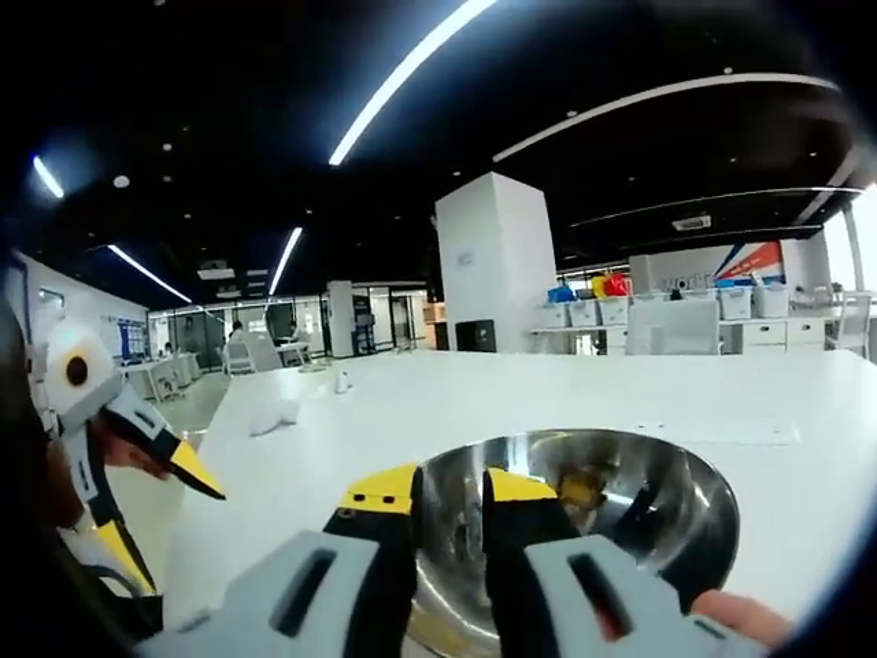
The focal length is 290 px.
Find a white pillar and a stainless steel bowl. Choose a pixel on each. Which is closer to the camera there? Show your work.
White pillar: pixel (491, 222), depth ~ 300.4 cm
Stainless steel bowl: pixel (637, 490), depth ~ 13.6 cm
Compare the depths: 13.6 < 300.4
Answer: stainless steel bowl
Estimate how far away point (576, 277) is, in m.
5.96
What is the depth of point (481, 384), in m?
0.79
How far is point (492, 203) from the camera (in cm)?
296.3
